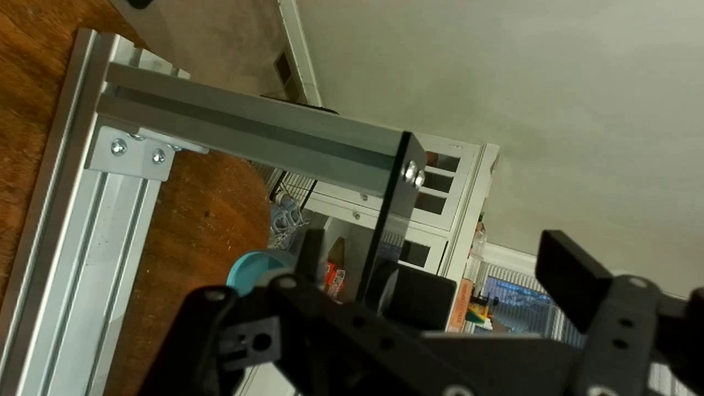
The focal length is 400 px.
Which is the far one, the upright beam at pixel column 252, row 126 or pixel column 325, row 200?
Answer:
Looks like pixel column 325, row 200.
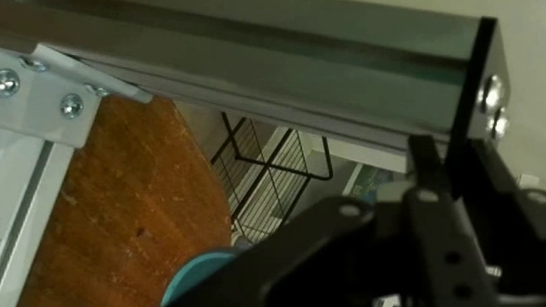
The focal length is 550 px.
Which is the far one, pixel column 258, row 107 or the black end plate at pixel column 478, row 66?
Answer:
Looks like pixel column 258, row 107.
